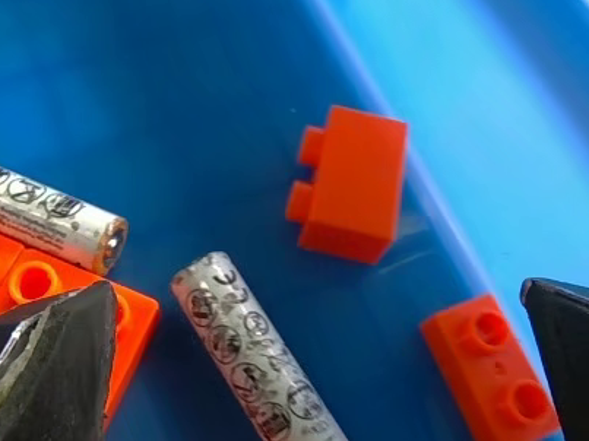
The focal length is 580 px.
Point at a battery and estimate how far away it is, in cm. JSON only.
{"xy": [295, 425], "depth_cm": 10.7}
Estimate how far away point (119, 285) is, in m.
0.129
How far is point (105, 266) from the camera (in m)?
0.123
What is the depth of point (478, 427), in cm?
11.7
